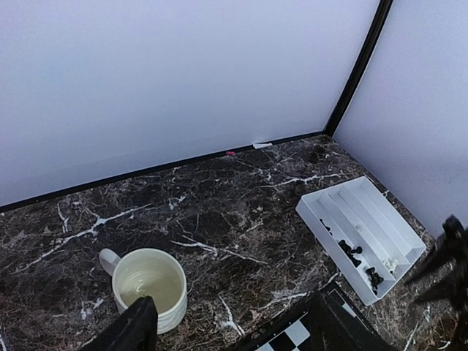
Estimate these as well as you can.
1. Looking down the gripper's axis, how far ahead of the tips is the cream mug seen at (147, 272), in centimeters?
17.0 centimeters
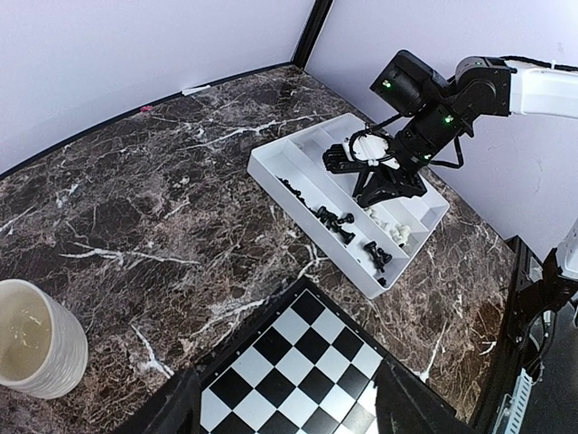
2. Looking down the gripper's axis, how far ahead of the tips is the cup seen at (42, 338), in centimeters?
9.7 centimeters
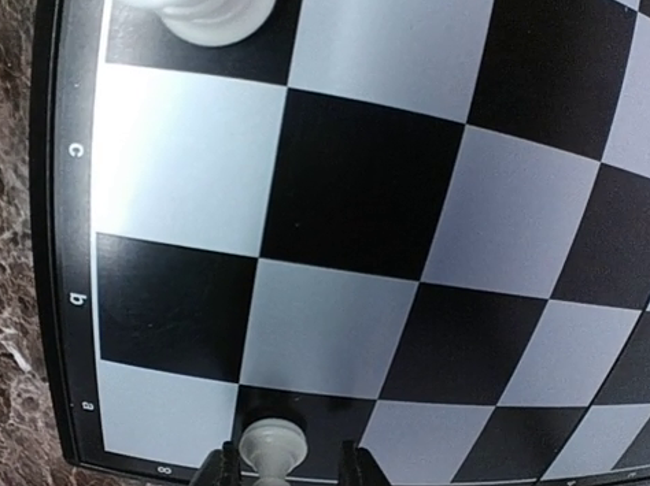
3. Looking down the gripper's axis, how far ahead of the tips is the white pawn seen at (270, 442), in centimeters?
0.6 centimeters
